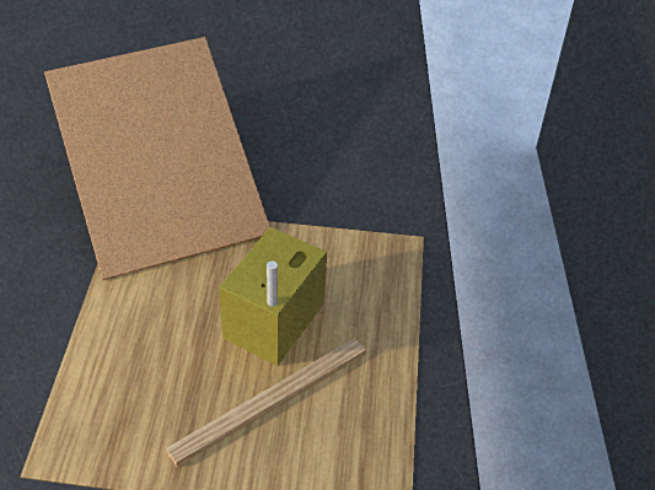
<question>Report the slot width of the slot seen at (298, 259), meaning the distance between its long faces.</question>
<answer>roughly 1.1 cm</answer>
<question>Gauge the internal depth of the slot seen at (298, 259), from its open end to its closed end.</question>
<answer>roughly 0.7 cm</answer>
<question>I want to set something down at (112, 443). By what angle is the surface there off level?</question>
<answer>roughly 0°</answer>
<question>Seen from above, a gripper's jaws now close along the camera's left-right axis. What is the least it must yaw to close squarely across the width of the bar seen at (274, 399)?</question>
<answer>roughly 51°</answer>
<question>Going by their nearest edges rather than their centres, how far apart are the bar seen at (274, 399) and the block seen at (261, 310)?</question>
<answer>roughly 1.8 cm</answer>
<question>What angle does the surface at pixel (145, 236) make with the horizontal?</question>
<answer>roughly 26°</answer>
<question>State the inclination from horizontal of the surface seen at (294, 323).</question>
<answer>roughly 90°</answer>
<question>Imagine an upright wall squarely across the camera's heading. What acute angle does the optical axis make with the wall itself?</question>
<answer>roughly 42°</answer>
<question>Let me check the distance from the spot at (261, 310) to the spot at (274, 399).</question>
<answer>roughly 7.6 cm</answer>
